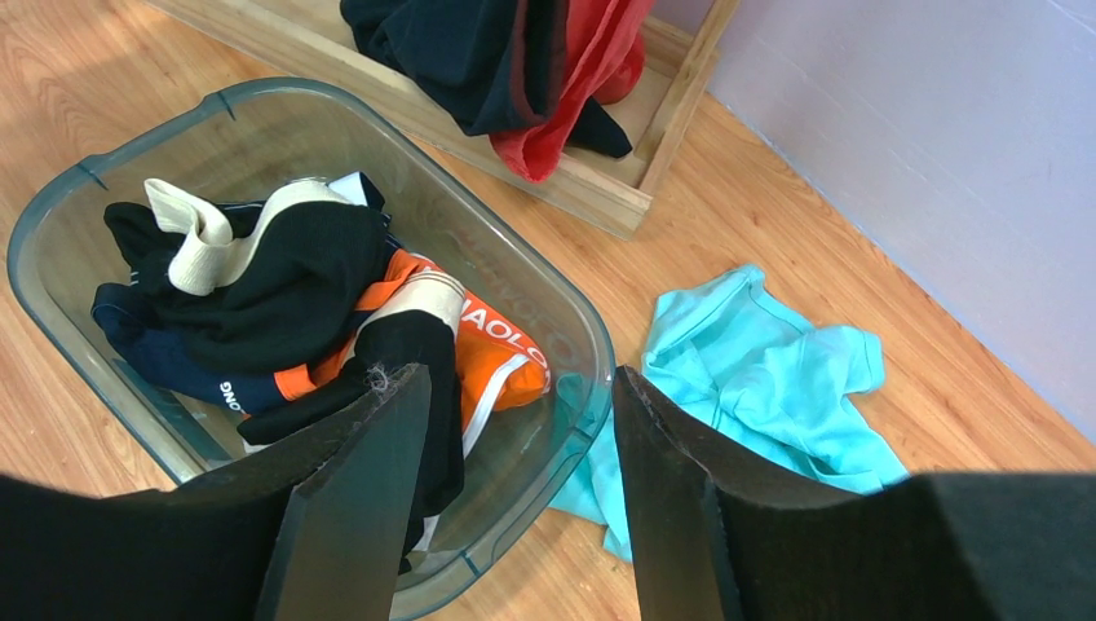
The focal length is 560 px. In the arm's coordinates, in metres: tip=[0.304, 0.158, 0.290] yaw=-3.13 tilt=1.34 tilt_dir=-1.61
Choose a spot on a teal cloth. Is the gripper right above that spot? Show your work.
Teal cloth: pixel (755, 371)
Going straight down, the gripper lands at: (458, 507)
Gap right in the image ≈ 0.220 m
Gap up in the image ≈ 0.100 m
Image right, in the arm's axes = (cos(yaw), sin(yaw)) = (cos(-3.13), sin(-3.13)) = (-1.000, -0.012)
Image up, in the arm's axes = (-sin(yaw), cos(yaw)) = (0.012, -1.000)
Move = gap right × image right + gap up × image up = 0.220 × (-1.000, -0.012) + 0.100 × (0.012, -1.000) = (-0.219, -0.103) m
Goal = tip + move = (0.304, 0.158) + (-0.219, -0.103) = (0.085, 0.055) m
Length of the move = √((-0.219)² + (-0.103)²) = 0.242 m
Lined up (within 0.02 m)? 0.242 ≥ 0.02, so no
